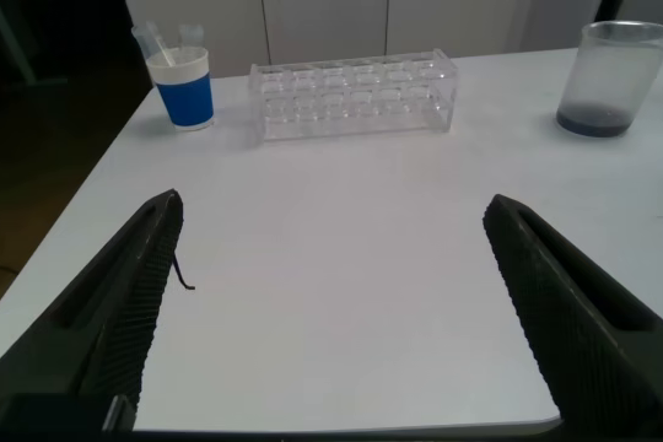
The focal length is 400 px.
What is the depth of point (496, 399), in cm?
24.0
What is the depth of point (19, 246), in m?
1.635
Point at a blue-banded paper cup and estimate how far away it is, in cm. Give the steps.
Position in the image: (182, 80)
Opposite edges: (176, 48), (184, 130)
Size in the image = sqrt((184 - 176)**2 + (130 - 48)**2) = 82 px
True size ~ 10.8 cm
Depth = focal length * true size / size in the image = 400 * 10.8 / 82 = 52.7 cm
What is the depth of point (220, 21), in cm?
123.7
